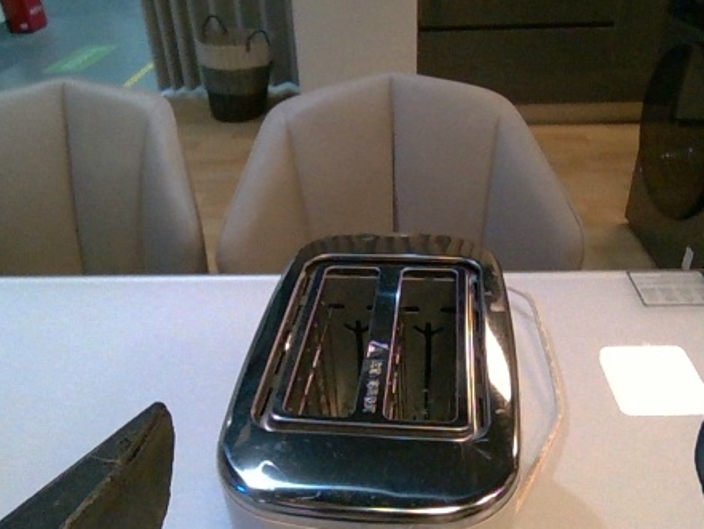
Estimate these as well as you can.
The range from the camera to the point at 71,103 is 97.9 cm.
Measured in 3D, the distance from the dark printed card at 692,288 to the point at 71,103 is 90.1 cm.
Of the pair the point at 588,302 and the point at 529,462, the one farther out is the point at 588,302.
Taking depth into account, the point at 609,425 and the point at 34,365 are 57.3 cm apart.
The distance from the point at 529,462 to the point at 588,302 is 26.4 cm.
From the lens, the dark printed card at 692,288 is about 73.1 cm away.
